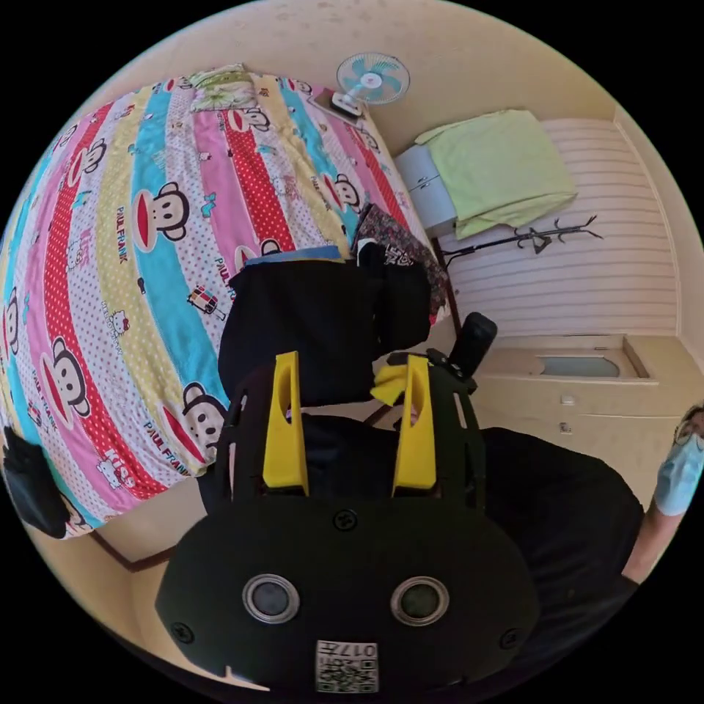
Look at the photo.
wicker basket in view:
no
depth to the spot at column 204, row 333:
0.41 m
